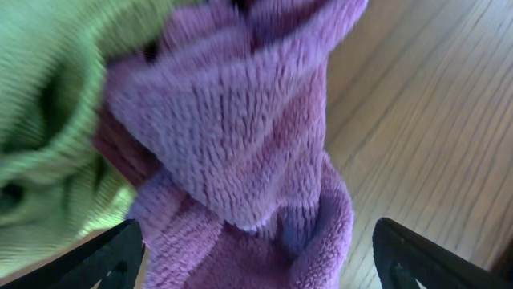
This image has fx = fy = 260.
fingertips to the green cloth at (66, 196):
8 centimeters
